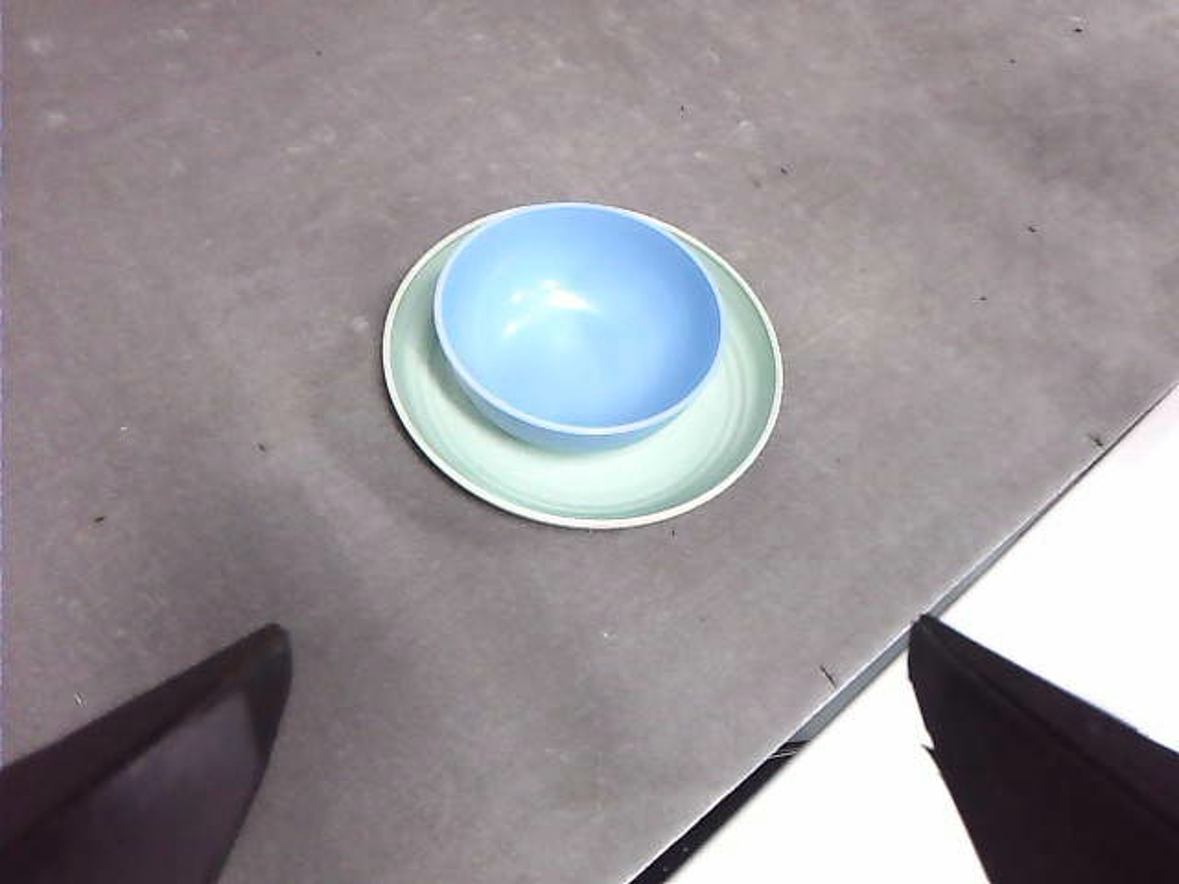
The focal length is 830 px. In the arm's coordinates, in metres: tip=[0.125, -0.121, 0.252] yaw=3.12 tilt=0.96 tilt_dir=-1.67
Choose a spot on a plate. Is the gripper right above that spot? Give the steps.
Plate: pixel (660, 477)
Spot straight below the gripper: (544, 871)
Gap right in the picture ~ 0.049 m
Gap up in the picture ~ 0.168 m
Picture right, in the arm's axes = (cos(yaw), sin(yaw)) = (cos(3.12), sin(3.12)) = (-1.000, 0.022)
Picture up, in the arm's axes = (-sin(yaw), cos(yaw)) = (-0.022, -1.000)
Move = gap right * picture right + gap up * picture up = 0.049 * (-1.000, 0.022) + 0.168 * (-0.022, -1.000) = (-0.053, -0.167) m
Target = tip + move = (0.125, -0.121) + (-0.053, -0.167) = (0.072, -0.288) m
Length of the move = sqrt((-0.053)**2 + (-0.167)**2) = 0.175 m
Lined up (within 0.02 m)? 0.175 >= 0.02, so no
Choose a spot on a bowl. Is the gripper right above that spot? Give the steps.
Bowl: pixel (579, 317)
Spot straight below the gripper: (544, 871)
Gap right in the picture ~ 0.008 m
Gap up in the picture ~ 0.262 m
Picture right, in the arm's axes = (cos(yaw), sin(yaw)) = (cos(3.12), sin(3.12)) = (-1.000, 0.022)
Picture up, in the arm's axes = (-sin(yaw), cos(yaw)) = (-0.022, -1.000)
Move = gap right * picture right + gap up * picture up = 0.008 * (-1.000, 0.022) + 0.262 * (-0.022, -1.000) = (-0.014, -0.262) m
Target = tip + move = (0.125, -0.121) + (-0.014, -0.262) = (0.111, -0.383) m
Length of the move = sqrt((-0.014)**2 + (-0.262)**2) = 0.262 m
Lined up (within 0.02 m)? 0.262 >= 0.02, so no
